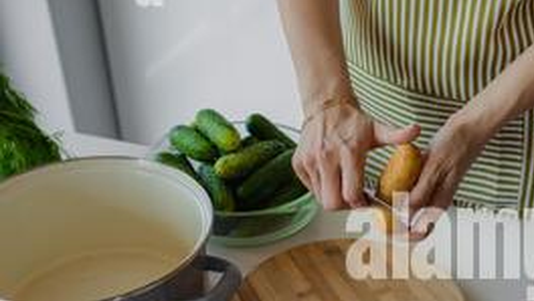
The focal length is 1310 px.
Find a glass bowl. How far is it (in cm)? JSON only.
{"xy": [255, 219], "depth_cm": 164.4}
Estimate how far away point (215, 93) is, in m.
2.97
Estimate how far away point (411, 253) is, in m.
1.66
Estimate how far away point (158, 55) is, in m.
2.94
